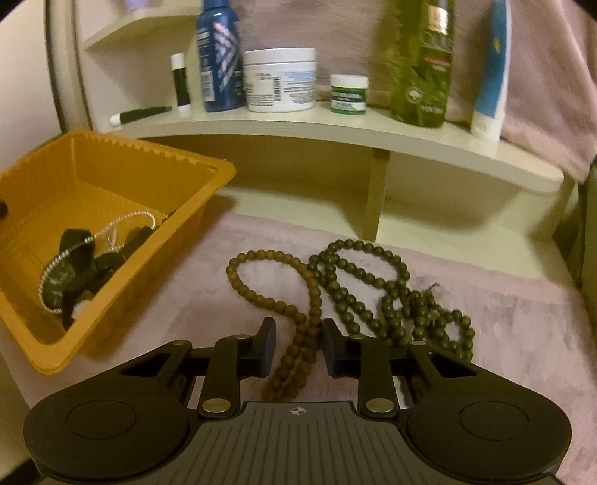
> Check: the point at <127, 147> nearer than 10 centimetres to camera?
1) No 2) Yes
1)
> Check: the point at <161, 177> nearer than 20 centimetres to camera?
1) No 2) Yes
1)
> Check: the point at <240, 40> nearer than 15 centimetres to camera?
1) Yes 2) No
2)
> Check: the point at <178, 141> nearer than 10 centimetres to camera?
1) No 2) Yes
1)
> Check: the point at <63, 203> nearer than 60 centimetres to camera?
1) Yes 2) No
1)
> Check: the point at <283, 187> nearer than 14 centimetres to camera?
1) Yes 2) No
2)
